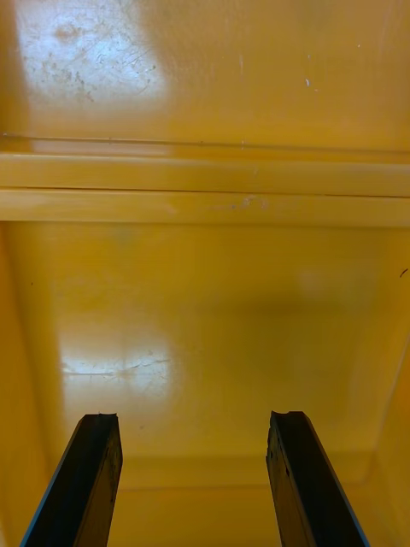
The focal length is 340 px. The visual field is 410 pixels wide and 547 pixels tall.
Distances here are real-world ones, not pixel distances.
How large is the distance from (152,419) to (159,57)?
10.47 inches

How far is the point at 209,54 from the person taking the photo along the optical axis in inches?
7.50

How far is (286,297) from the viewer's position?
0.812 ft

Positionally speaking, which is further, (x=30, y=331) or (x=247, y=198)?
(x=30, y=331)

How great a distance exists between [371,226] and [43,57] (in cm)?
20.0

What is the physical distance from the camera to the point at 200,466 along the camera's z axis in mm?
304

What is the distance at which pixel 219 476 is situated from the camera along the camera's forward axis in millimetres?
310

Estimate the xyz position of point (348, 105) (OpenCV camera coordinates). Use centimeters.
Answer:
(9.3, -9.8, 20.4)

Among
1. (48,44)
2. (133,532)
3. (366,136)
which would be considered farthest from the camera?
(133,532)

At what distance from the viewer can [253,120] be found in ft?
0.668

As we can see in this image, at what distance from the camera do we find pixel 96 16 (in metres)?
0.182

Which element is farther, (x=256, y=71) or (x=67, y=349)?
(x=67, y=349)

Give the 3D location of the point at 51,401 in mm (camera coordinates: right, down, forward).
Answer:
(-118, 111, 272)

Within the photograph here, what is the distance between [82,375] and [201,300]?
0.114 metres

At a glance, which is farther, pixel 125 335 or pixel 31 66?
pixel 125 335

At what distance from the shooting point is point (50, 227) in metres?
0.221

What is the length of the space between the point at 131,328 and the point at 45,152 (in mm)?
143

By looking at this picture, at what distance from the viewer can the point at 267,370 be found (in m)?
0.270

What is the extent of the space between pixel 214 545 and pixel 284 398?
136mm

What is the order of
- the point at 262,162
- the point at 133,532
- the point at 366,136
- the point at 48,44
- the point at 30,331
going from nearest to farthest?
the point at 262,162
the point at 48,44
the point at 366,136
the point at 30,331
the point at 133,532

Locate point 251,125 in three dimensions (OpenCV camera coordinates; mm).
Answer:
(33, -86, 205)

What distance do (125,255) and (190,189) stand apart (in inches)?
3.68

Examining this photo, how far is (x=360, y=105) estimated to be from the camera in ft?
0.669
